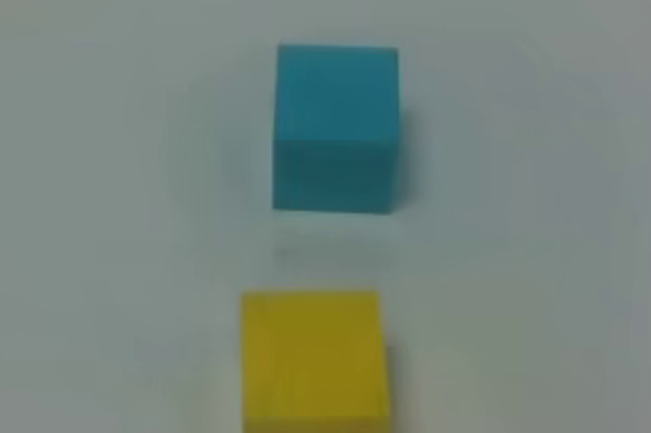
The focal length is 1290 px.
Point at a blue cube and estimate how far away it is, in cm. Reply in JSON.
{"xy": [337, 121], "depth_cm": 41.0}
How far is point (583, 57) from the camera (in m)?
0.47
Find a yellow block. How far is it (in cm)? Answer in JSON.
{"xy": [317, 421], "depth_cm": 35.4}
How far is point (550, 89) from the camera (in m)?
0.47
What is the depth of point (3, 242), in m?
0.43
